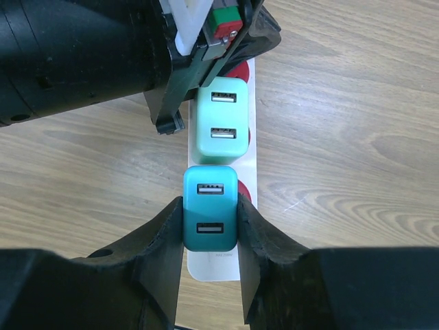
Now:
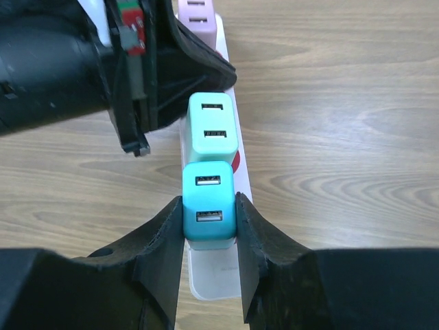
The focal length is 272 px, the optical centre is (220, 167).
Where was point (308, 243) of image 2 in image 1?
hidden
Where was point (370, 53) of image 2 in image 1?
[397, 75]
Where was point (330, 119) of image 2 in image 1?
[341, 134]
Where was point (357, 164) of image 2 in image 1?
[354, 183]
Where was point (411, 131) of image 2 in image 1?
[410, 161]
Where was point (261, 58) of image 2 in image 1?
[287, 50]
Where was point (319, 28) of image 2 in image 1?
[356, 32]
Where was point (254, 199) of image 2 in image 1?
hidden
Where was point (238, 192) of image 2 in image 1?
moved
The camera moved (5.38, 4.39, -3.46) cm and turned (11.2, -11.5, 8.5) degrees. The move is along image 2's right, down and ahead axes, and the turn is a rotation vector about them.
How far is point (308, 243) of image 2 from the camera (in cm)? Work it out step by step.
Match in image 1: hidden, so can't triangulate
Estimated depth ≈ 27.7 cm
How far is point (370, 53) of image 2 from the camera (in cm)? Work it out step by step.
Match in image 1: (397, 75)
Lens distortion: small
Corrected for the turn = (397, 75) rotated by (-11.2, 11.5, -8.5) degrees = (458, 90)
Shift in x = 458 - 370 = 88 px
Pixels from centre = 458 - 220 = 238 px
Depth = (focal length · move right - pixels from centre · move ahead) / shift = (272 · 5.38 - 238 · (-3.46)) / 88 = (1463.36 - (-823.48)) / 88 = 2286.84 / 88 = 26.0 cm
